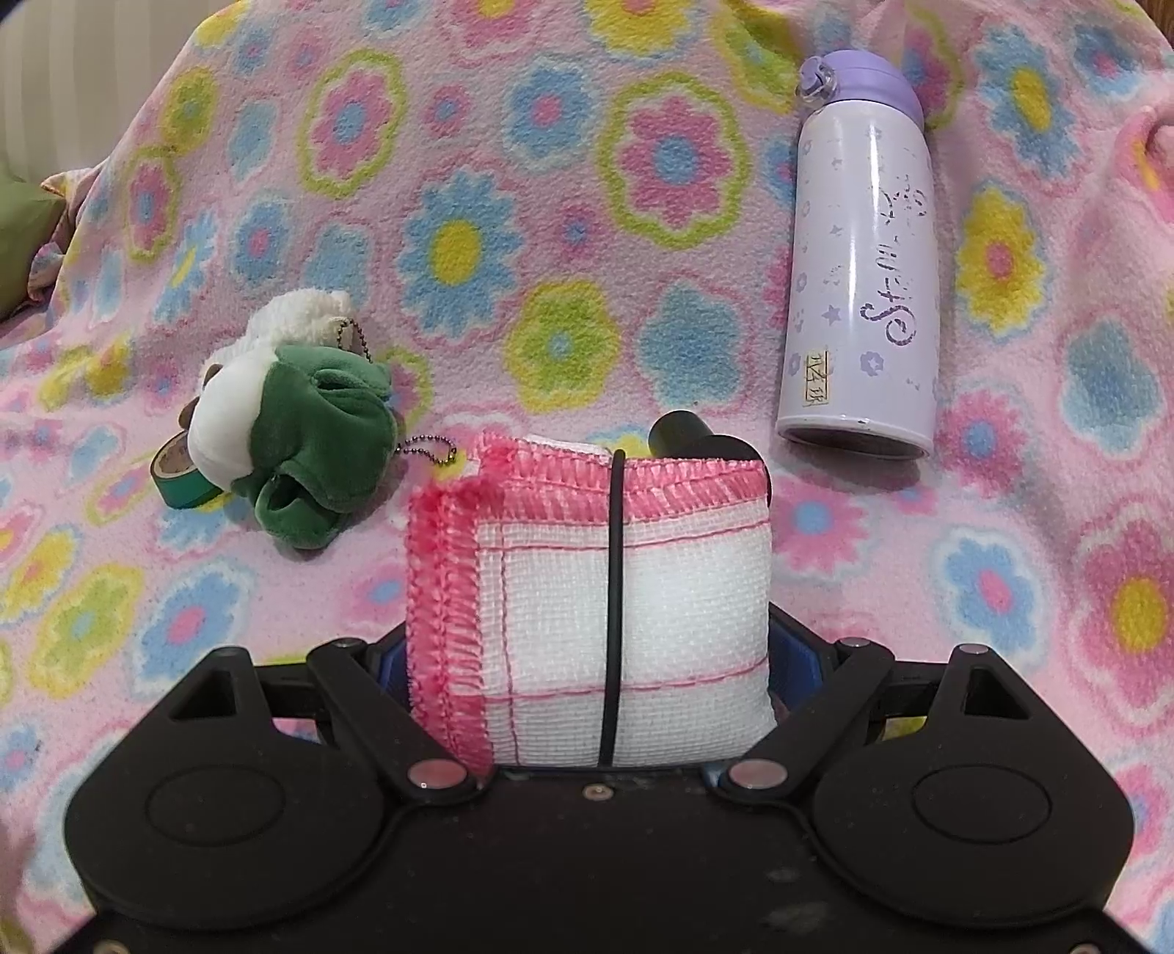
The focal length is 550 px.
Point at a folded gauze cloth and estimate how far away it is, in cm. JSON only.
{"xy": [587, 587], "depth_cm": 9.7}
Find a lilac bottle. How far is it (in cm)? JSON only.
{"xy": [858, 257], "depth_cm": 17.1}
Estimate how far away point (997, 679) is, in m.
0.071
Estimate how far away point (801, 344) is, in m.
0.186
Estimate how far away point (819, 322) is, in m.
0.179
